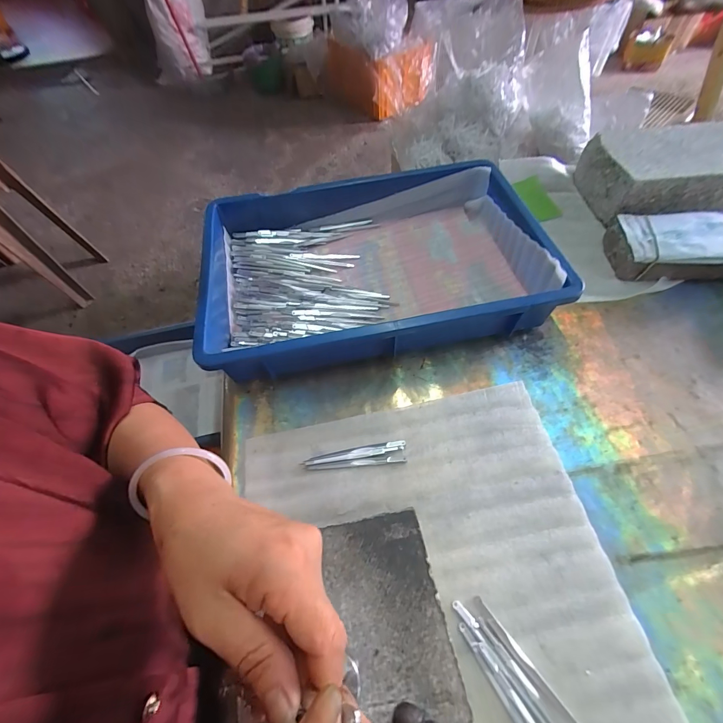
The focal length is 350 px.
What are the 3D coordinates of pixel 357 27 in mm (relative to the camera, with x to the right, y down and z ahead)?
(-16, -1540, 1616)

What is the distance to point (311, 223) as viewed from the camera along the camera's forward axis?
1.821 ft

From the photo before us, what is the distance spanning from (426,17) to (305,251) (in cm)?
189.4

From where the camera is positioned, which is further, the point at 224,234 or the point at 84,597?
the point at 224,234

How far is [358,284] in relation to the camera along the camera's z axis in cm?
50.2

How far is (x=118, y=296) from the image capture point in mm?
1318

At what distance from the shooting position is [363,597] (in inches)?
10.27

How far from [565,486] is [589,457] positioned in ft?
0.146

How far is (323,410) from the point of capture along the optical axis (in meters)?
0.412

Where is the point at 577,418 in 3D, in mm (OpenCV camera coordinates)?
(237, 62, 385)

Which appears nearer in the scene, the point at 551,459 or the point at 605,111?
the point at 551,459

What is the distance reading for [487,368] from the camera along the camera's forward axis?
425mm

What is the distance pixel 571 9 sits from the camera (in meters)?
1.732

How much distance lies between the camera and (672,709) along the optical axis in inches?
10.08

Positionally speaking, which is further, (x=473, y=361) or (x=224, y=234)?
(x=224, y=234)

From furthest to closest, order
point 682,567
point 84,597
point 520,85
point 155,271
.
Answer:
point 155,271 → point 520,85 → point 682,567 → point 84,597

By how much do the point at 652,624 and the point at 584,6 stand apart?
8.455 ft

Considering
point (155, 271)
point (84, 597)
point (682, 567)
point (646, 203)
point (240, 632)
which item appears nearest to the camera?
point (240, 632)

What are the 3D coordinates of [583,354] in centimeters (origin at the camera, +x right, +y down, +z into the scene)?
(27.1, -0.8, 42.9)

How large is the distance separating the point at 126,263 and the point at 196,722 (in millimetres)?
1613

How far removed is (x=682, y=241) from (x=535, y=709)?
545 millimetres

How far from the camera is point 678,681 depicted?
0.268 m

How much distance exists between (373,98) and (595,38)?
4.143ft
